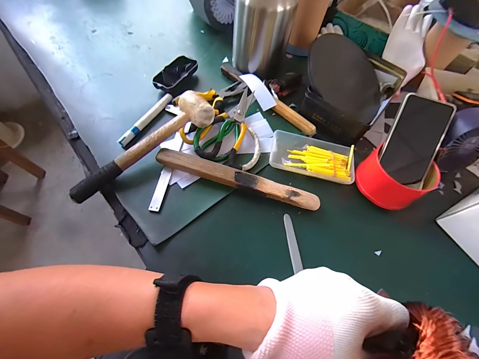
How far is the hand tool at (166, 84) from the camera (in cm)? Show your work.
Opposite edges: (188, 58), (117, 142)
Actual span across the line of sight ~ 22.3 cm
Span in pixels = sqrt((188 - 117)**2 + (142 - 58)**2) = 110 px
Focal length ~ 220 px
Depth = focal length * actual span / span in pixels = 220 * 22.3 / 110 = 44.6 cm
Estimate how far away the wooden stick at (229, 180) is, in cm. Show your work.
Opposite edges: (156, 154), (320, 204)
Actual span across the line of sight ~ 28.3 cm
Span in pixels = sqrt((320 - 156)**2 + (204 - 154)**2) = 171 px
Depth = focal length * actual span / span in pixels = 220 * 28.3 / 171 = 36.4 cm
